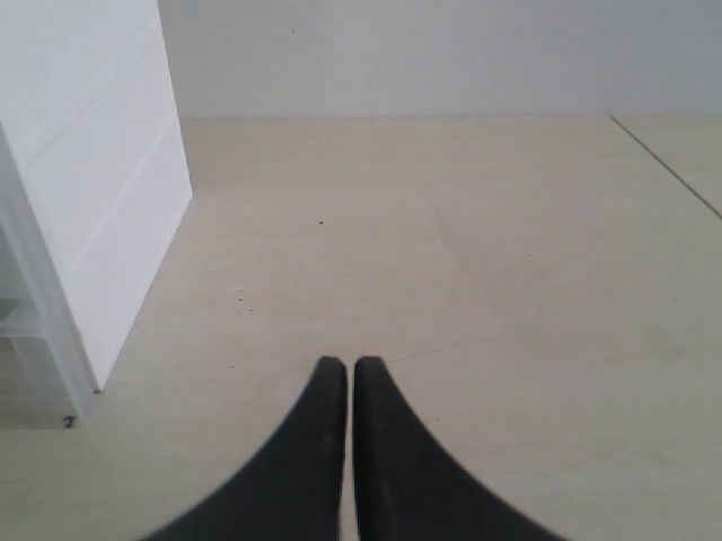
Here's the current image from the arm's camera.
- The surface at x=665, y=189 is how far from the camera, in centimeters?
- Roughly 50.6 cm.
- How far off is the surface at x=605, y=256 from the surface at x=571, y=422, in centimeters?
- Roughly 16.7 cm in a straight line.
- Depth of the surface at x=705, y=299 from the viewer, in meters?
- About 0.376 m.
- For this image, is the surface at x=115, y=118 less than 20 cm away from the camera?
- No
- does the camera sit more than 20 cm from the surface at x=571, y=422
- Yes
